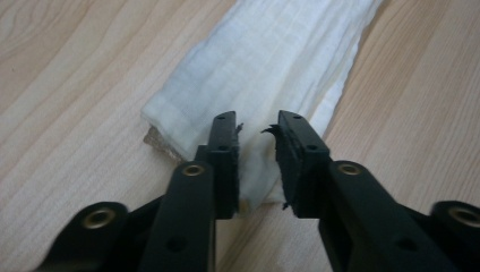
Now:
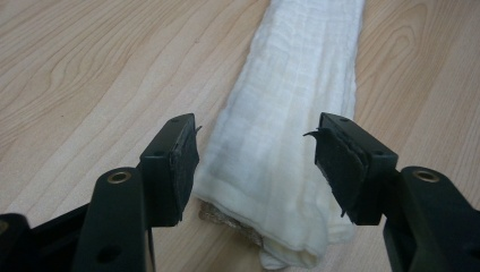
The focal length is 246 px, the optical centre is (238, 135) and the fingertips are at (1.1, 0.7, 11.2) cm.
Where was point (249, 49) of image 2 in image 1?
out of view
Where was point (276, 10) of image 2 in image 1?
out of view
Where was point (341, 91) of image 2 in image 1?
[334, 46]
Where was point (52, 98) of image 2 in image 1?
[1, 49]
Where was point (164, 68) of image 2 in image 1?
[132, 16]
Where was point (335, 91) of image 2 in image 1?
[327, 45]
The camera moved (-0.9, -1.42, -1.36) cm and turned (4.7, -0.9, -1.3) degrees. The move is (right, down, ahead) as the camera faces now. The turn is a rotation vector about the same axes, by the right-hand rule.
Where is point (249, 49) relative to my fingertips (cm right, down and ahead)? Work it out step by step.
Same point in image 1: out of view, so can't triangulate
Depth ≈ 17.3 cm
Right of the camera = (x - centre x) · depth / focal length = (249 - 238) · 17.3 / 246 = 0.8 cm
Down from the camera = (y - centre y) · depth / focal length = (49 - 135) · 17.3 / 246 = -6.0 cm
Offset = (right, down, depth) - fingertips = (0.8, -6.0, 17.3) - (1.1, 0.7, 11.2) = (-0.3, -6.7, 6.1) cm
Between the fingers? no
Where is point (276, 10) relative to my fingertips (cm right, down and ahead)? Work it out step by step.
Same point in image 1: out of view, so can't triangulate
Depth ≈ 18.3 cm
Right of the camera = (x - centre x) · depth / focal length = (276 - 238) · 18.3 / 246 = 2.8 cm
Down from the camera = (y - centre y) · depth / focal length = (10 - 135) · 18.3 / 246 = -9.3 cm
Offset = (right, down, depth) - fingertips = (2.8, -9.3, 18.3) - (1.1, 0.7, 11.2) = (1.7, -10.0, 7.1) cm
Between the fingers? no
